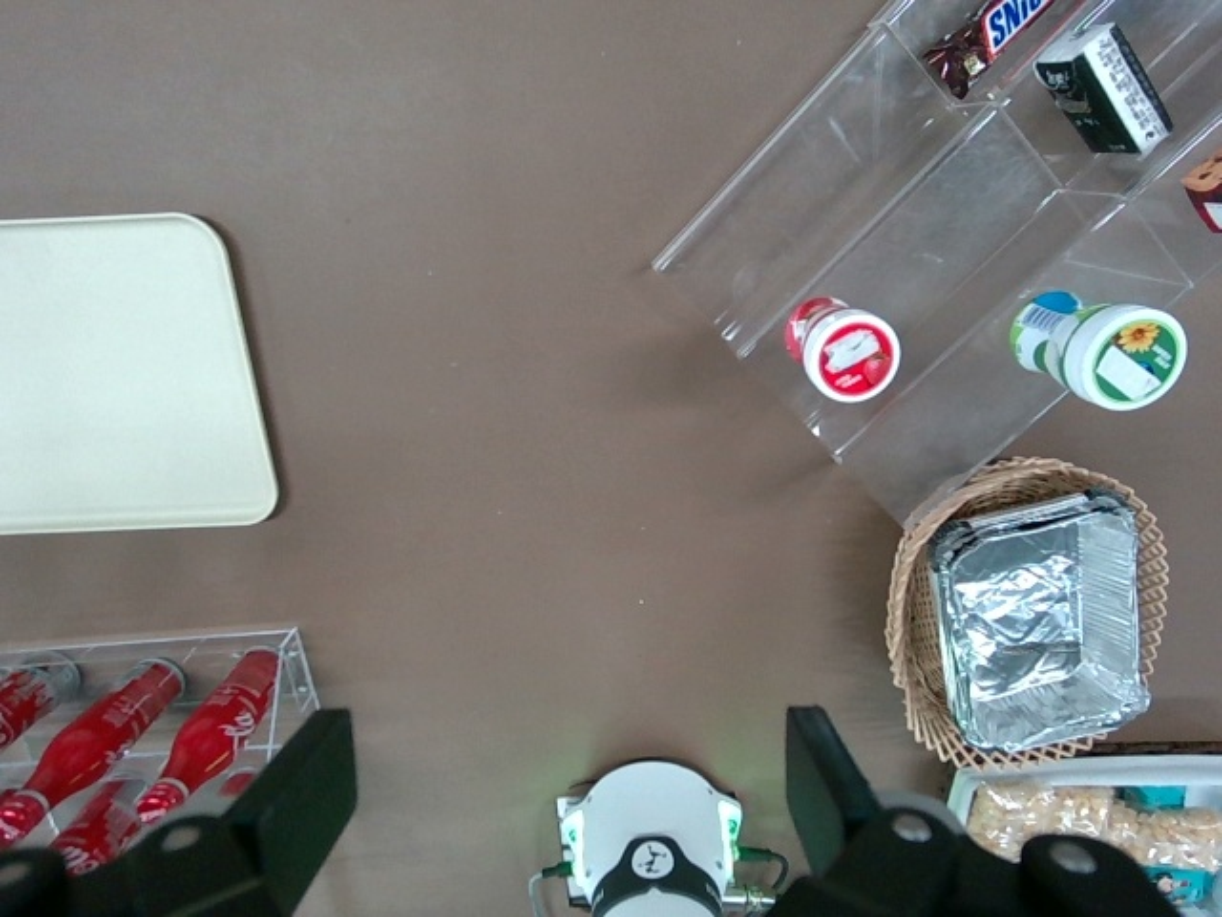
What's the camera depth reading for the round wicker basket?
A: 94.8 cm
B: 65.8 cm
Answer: B
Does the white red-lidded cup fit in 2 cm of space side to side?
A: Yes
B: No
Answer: B
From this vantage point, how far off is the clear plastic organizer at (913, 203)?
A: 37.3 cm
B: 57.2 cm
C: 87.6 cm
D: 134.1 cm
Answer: B
